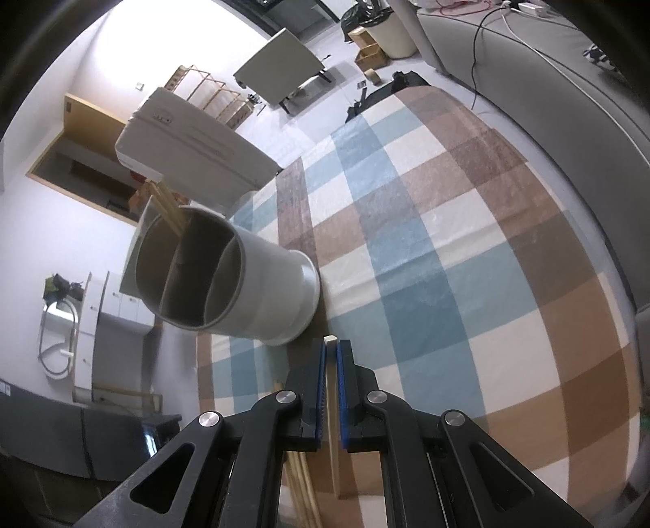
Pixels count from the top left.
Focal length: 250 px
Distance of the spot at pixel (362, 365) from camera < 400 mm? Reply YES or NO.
YES
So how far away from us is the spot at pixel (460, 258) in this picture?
About 196 mm
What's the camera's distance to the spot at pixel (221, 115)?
About 2048 mm
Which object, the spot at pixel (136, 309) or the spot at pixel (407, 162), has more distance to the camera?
The spot at pixel (136, 309)
